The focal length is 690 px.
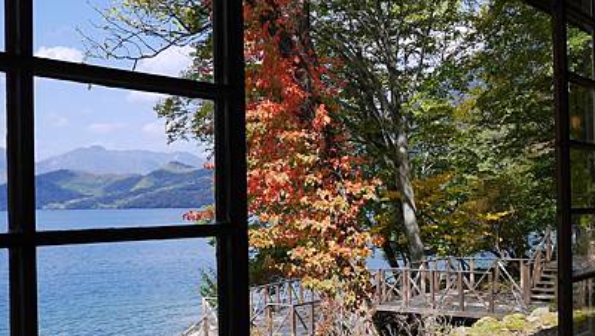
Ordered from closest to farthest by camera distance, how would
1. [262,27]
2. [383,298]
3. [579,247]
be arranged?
[579,247] → [262,27] → [383,298]

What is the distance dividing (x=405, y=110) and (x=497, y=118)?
1520 millimetres

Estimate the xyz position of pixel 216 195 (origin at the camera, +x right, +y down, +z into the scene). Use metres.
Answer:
(-0.16, 0.06, 1.40)

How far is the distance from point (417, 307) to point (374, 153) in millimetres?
3189

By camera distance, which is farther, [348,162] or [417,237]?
[417,237]

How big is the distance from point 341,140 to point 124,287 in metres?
6.88

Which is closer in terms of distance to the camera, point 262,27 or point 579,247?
point 579,247

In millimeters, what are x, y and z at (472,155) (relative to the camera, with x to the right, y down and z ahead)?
(2931, -215, 11358)

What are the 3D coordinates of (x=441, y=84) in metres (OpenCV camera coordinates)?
(2.39, -1.40, 11.36)

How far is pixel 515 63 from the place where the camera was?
10.7m

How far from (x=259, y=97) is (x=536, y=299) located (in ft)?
15.7

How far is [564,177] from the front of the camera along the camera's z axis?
9.42 ft

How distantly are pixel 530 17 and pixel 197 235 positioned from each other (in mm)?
10433

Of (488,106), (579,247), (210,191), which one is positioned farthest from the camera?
(488,106)

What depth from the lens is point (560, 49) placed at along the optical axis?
2.90 m

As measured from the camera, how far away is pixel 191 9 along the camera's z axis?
7.97 feet

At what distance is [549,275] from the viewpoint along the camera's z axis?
31.5ft

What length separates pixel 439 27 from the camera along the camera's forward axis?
11.4 meters

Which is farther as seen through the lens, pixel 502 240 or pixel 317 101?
pixel 502 240

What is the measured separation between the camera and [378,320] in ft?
30.8

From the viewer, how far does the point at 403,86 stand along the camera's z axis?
11337mm

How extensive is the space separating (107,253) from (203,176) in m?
0.55

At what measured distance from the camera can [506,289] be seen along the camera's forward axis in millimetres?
9533
